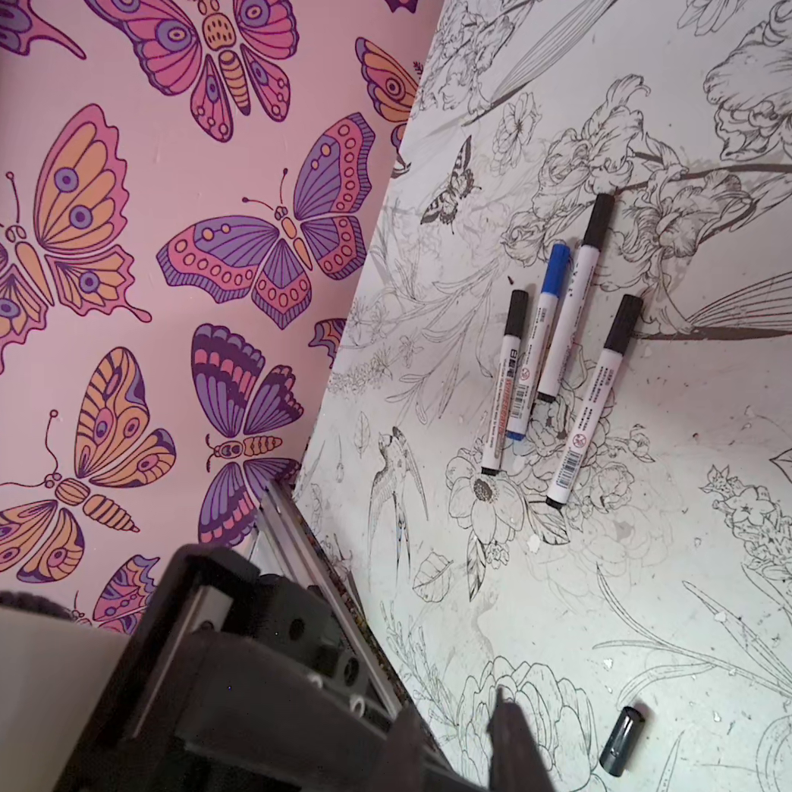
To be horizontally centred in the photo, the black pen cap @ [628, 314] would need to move left.
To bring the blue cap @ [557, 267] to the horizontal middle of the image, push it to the left.
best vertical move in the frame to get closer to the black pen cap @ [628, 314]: up
